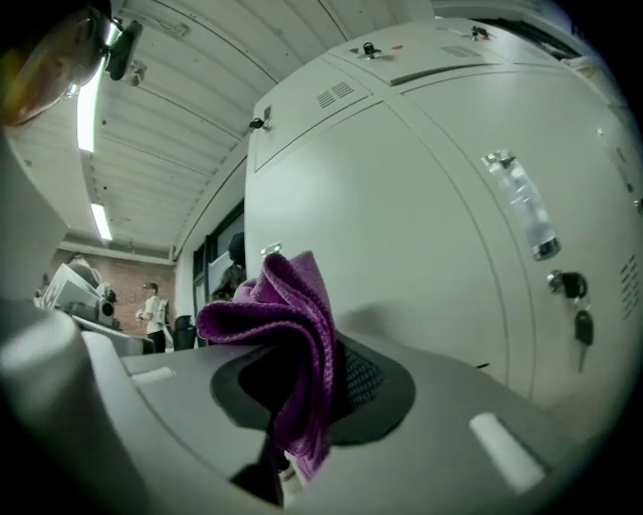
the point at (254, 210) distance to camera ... 254 mm
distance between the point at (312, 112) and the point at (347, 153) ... 156 mm
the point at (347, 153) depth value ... 170 mm
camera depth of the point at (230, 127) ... 1225 mm
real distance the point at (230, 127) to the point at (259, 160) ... 1732 mm
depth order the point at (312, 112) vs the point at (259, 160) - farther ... the point at (259, 160)
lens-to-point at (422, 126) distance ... 123 mm
